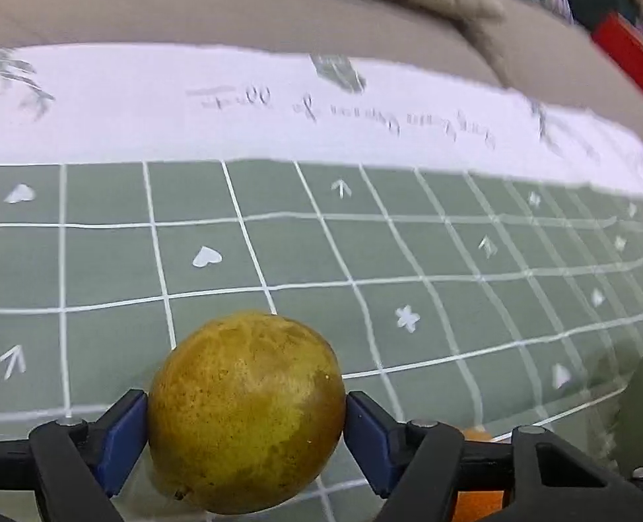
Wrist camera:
Let me know the depth of the yellow-green citrus at (246, 411). Use cm. Answer in JSON. Answer: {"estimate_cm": 12.3}
How far does the camera sit from point (581, 380) in cm? Answer in JSON. Answer: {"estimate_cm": 27.6}
Between point (621, 59) and point (460, 300), which is further from where the shot was taken? Answer in JSON. Answer: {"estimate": "point (621, 59)"}
farther from camera: point (586, 460) or point (513, 385)? Answer in JSON. Answer: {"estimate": "point (513, 385)"}
distance camera point (266, 66)
Use cm. Answer in JSON. Answer: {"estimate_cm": 38.2}
Measure how far the yellow-green citrus at (246, 411) and point (581, 380) are from each other. Use cm. Answer in JSON. Answer: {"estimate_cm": 24.4}
